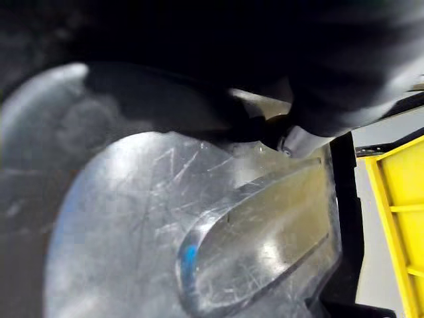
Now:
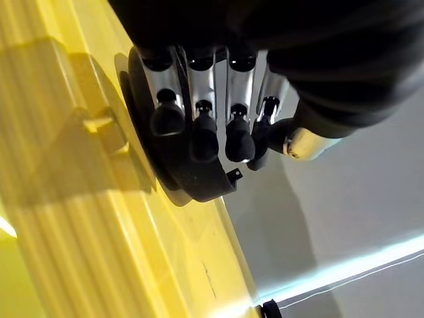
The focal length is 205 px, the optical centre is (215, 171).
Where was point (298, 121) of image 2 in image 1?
on the gripper
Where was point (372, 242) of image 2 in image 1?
out of view
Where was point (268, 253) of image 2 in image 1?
out of view
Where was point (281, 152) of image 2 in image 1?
on the gripper
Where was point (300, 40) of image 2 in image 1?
on the gripper
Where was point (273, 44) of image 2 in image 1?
on the gripper
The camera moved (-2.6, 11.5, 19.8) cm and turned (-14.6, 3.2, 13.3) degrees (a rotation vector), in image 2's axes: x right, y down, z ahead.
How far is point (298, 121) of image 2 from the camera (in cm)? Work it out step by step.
In image 1: it moves with the camera, so can't triangulate
Estimated depth: about 8.3 cm
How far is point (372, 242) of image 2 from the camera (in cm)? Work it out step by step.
In image 1: out of view, so can't triangulate
Estimated depth: about 65.9 cm
